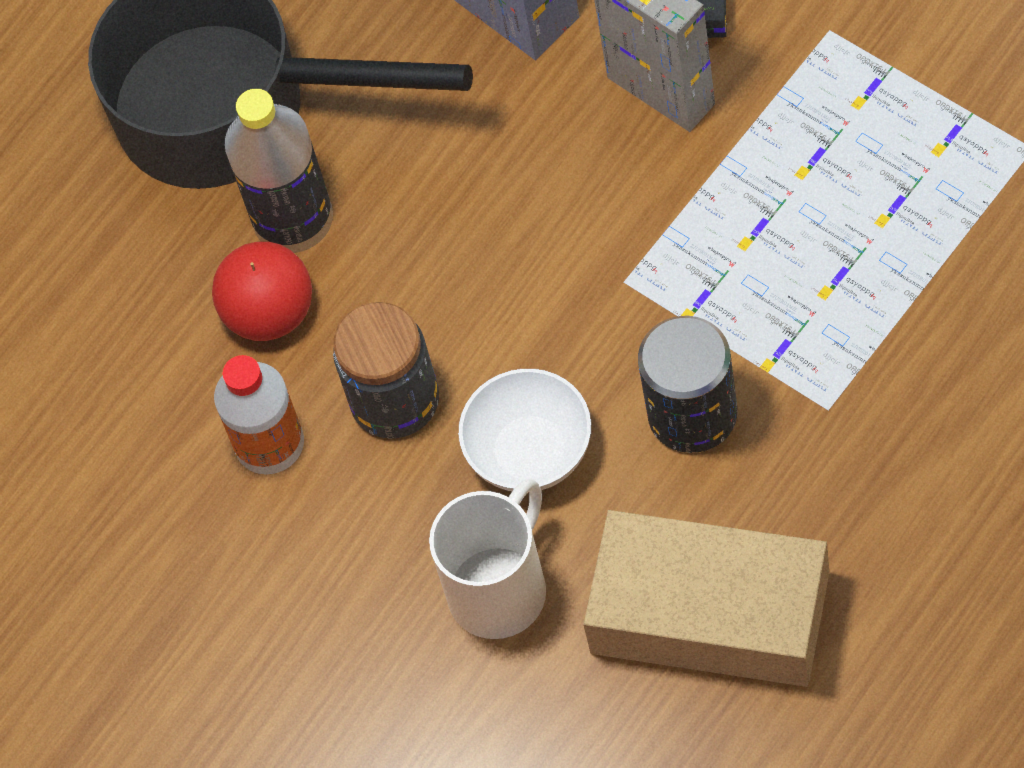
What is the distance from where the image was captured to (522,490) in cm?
287.5

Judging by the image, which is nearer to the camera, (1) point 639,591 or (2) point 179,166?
(1) point 639,591

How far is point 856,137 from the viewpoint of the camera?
309.0cm

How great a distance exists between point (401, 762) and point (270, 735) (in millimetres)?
109

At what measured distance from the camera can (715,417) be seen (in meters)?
2.928

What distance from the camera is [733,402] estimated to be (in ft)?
9.669

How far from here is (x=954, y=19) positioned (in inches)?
123.27

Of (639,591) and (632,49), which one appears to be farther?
(632,49)

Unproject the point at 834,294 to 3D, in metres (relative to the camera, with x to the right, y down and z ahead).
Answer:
(0.268, -0.074, 3.027)

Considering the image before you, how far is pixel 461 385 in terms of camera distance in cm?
302.8

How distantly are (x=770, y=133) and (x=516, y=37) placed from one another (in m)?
0.238

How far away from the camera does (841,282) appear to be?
3031 mm

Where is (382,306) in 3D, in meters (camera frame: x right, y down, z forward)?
(-0.105, -0.063, 2.940)

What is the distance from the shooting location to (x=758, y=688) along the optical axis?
2880 mm

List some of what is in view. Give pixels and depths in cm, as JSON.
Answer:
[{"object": "box", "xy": [659, 55], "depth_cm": 302.6}]

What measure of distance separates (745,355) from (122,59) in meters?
0.615

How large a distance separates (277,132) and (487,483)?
13.16 inches
